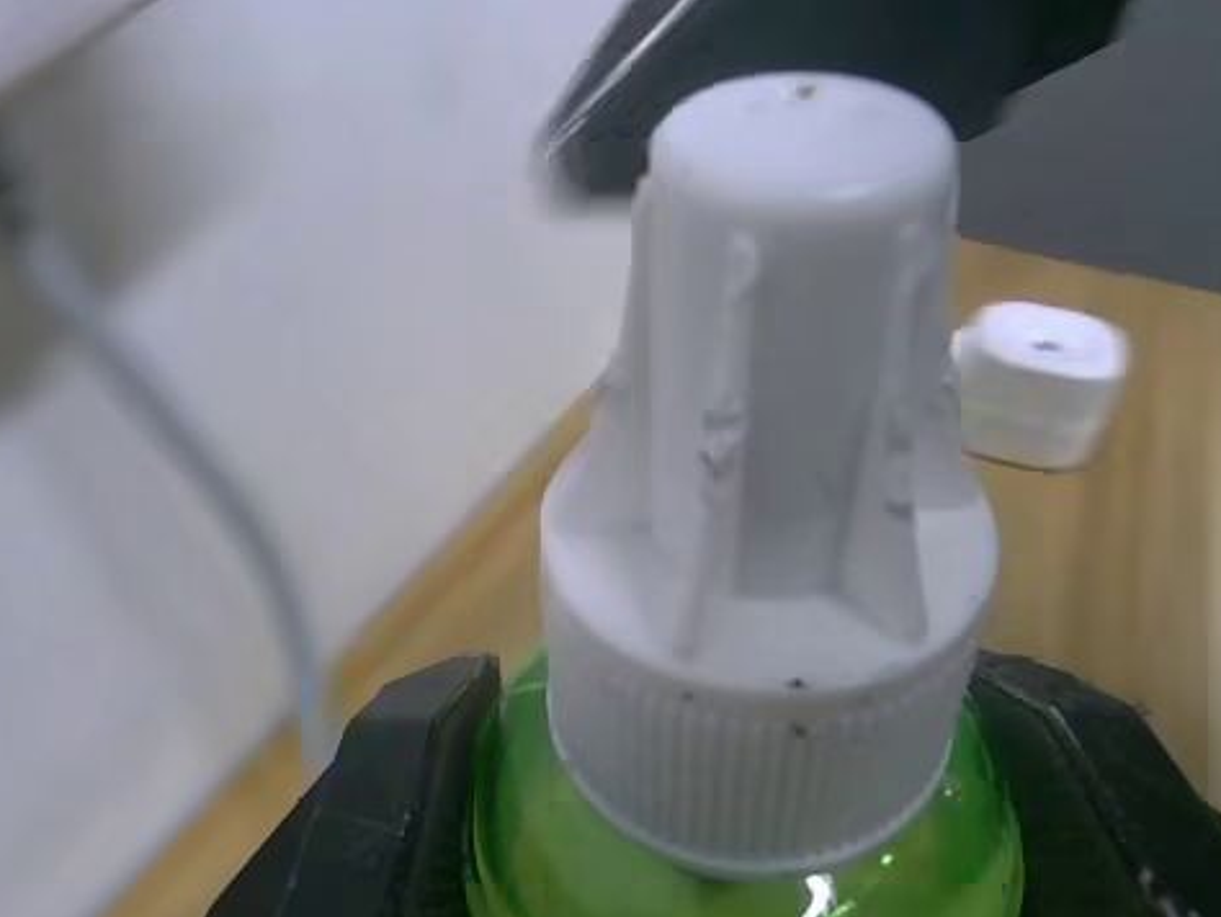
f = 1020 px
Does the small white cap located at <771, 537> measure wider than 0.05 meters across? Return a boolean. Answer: False
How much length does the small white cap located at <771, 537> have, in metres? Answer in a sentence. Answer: The estimate for the length of the small white cap located at <771, 537> is 0.048 meters.
